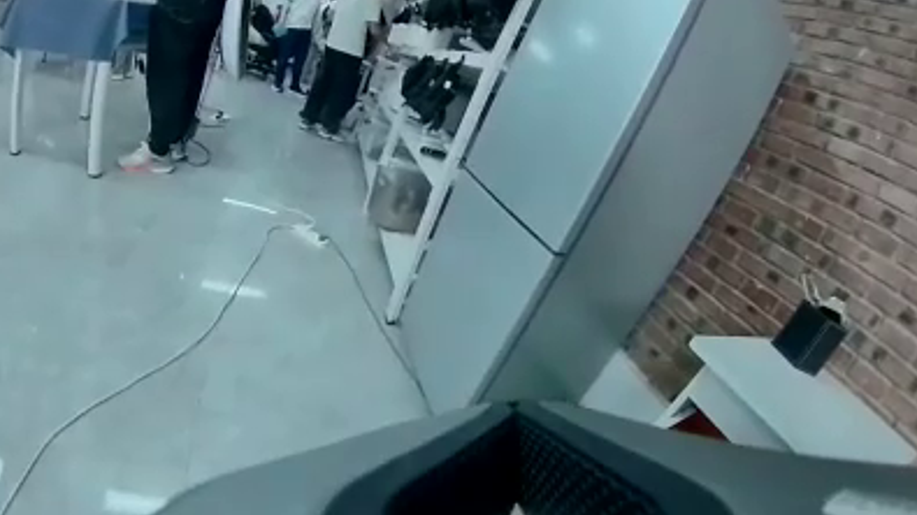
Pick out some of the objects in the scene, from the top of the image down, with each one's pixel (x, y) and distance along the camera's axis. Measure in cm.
- black bag: [430, 100]; 127.6 cm
- black pen holder: [813, 332]; 53.6 cm

